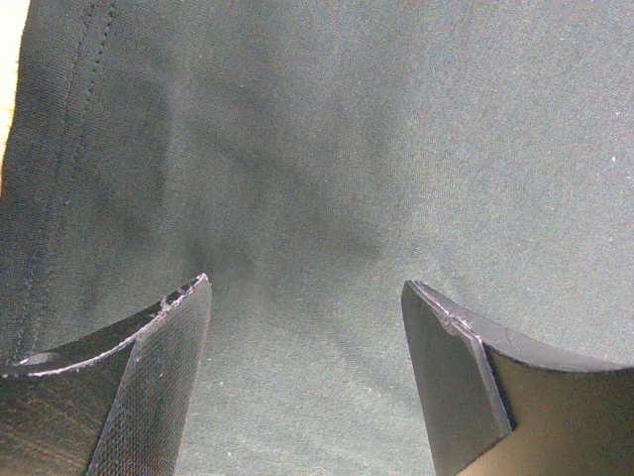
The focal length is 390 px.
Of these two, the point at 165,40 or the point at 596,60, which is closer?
the point at 165,40

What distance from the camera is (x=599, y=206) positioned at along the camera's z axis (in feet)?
0.618

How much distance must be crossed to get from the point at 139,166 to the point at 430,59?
11.6 centimetres

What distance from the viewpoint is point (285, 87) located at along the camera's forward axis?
14.0 cm

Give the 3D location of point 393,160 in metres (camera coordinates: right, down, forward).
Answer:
(0.031, -0.032, 0.158)

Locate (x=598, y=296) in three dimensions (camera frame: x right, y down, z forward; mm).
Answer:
(152, 30, 209)

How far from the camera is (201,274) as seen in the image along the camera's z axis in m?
0.157

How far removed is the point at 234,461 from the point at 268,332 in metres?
0.075

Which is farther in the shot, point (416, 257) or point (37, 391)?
point (416, 257)

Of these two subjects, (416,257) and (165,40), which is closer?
(165,40)

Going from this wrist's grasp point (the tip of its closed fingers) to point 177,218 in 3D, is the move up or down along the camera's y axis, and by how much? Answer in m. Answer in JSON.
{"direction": "up", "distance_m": 0.026}

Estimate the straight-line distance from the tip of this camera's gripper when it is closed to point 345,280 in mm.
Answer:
27

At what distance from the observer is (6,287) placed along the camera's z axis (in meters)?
0.143

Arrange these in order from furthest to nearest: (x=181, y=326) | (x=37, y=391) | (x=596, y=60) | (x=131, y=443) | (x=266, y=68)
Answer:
(x=596, y=60), (x=266, y=68), (x=181, y=326), (x=131, y=443), (x=37, y=391)

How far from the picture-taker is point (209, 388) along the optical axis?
0.577 feet

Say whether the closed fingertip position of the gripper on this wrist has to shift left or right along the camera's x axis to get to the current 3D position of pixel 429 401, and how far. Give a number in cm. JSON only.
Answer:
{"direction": "right", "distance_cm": 3.8}

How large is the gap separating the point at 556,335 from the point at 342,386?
0.401 ft

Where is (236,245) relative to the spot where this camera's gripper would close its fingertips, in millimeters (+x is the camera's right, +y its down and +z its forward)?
(-29, -16, 7)

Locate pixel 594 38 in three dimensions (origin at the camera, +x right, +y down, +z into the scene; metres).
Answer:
(0.114, -0.083, 0.159)

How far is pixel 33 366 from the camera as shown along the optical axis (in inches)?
2.67

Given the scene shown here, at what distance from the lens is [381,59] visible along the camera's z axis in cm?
14.4

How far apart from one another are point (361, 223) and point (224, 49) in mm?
83

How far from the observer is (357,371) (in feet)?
0.625

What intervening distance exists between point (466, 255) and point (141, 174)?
0.143m

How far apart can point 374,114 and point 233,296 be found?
0.305 feet

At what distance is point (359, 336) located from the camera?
0.184 meters

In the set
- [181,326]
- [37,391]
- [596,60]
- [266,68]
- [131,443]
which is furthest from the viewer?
[596,60]
